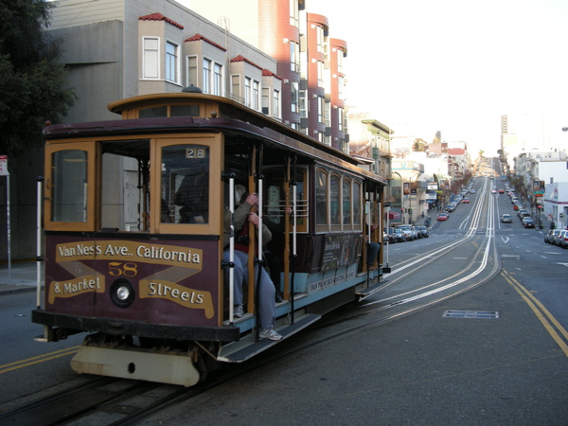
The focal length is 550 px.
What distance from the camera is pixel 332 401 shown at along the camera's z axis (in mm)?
5648

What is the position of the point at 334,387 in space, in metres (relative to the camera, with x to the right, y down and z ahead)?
(0.56, 1.94, 6.14)

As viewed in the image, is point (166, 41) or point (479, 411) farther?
point (166, 41)

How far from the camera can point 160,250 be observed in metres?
5.71

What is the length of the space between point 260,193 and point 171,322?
1.68m

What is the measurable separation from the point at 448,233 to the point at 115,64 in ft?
193

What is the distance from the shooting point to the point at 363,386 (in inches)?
244

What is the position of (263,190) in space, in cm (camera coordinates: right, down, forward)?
(-30, -33, 817)

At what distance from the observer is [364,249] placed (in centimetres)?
1199

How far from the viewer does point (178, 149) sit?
5820mm

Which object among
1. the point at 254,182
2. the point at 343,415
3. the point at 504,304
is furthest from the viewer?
the point at 504,304

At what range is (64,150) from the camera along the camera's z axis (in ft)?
20.5

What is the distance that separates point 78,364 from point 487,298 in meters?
10.1

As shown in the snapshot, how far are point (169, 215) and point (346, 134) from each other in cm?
5010

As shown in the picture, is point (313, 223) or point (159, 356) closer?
point (159, 356)

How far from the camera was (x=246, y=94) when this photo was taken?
99.3 ft

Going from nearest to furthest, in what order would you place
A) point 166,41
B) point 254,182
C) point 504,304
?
point 254,182, point 504,304, point 166,41

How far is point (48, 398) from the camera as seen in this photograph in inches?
218

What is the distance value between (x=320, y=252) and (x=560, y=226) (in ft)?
229

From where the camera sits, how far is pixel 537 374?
6801mm

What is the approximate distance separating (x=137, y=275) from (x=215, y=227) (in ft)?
3.26

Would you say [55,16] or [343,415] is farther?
[55,16]

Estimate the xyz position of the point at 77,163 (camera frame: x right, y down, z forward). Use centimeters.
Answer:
(-233, -56, 621)
